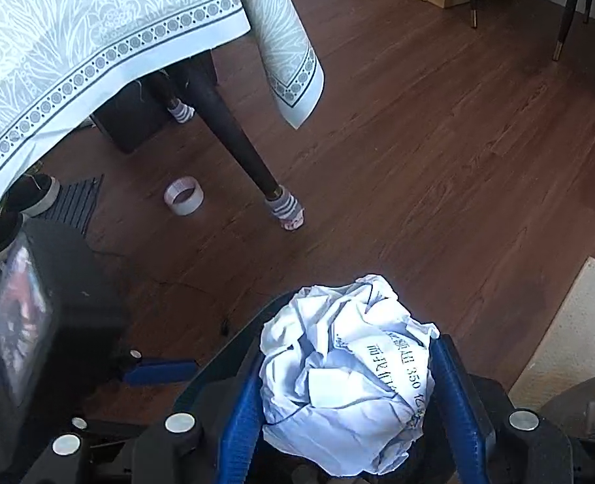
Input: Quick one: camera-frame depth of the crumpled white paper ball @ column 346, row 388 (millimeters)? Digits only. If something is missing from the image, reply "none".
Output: 96
